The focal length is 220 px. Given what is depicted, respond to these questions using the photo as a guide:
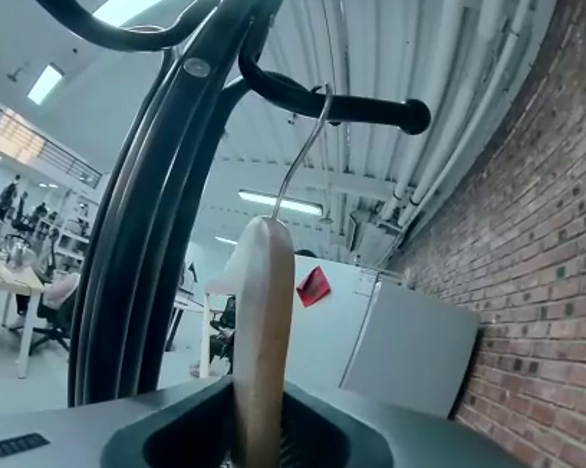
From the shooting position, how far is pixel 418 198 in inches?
74.58

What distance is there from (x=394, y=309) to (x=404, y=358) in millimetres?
201

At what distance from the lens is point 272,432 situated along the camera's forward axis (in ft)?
0.226

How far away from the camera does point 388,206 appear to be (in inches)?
87.54

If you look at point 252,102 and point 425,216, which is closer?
point 252,102

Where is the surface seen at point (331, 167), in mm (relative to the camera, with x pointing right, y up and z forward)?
(466, 803, 2623)

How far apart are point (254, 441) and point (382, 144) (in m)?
2.382

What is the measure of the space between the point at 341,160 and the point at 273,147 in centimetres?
80.0

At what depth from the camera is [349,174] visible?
2639 millimetres

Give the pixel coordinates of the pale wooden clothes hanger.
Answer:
(262, 325)

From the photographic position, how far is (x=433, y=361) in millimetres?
740

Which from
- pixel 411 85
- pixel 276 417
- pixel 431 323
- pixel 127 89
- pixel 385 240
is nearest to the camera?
pixel 276 417

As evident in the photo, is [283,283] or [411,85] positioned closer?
[283,283]

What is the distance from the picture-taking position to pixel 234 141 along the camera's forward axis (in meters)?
2.590

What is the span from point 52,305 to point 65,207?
3.167 m

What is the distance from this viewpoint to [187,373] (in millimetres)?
2090

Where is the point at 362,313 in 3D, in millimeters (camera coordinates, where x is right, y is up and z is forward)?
(294, -319, 853)

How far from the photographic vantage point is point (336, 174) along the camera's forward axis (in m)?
2.665
